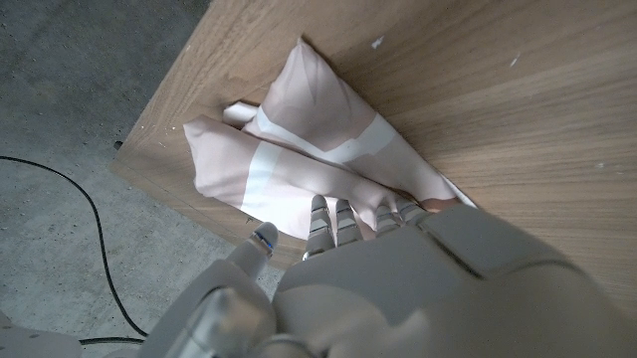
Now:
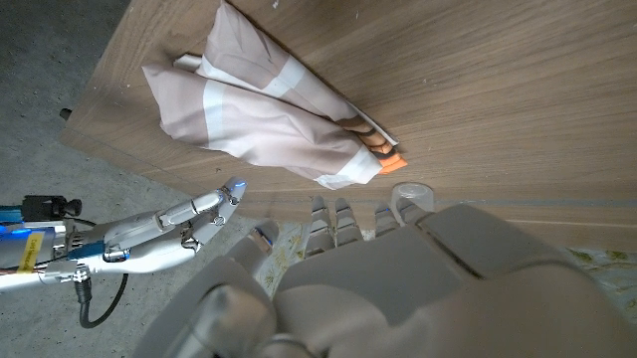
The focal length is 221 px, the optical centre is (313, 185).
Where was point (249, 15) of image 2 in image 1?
[330, 58]
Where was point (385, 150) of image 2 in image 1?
hidden
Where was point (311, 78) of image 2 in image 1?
[401, 143]
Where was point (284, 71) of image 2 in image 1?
[367, 131]
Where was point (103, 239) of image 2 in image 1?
moved
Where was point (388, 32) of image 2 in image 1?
[565, 89]
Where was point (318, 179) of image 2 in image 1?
hidden
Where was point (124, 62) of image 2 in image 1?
[173, 104]
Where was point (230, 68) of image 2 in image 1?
[292, 124]
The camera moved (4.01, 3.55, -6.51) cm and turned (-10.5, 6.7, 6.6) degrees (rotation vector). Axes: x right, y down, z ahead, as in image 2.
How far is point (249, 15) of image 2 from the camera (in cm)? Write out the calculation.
Match in image 1: (330, 58)
Lens distortion: small, but non-square pixels can throw off triangulation
Depth ≈ 18.2 cm
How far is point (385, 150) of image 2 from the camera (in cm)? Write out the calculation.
Match in image 1: hidden, so can't triangulate
Depth ≈ 27.5 cm
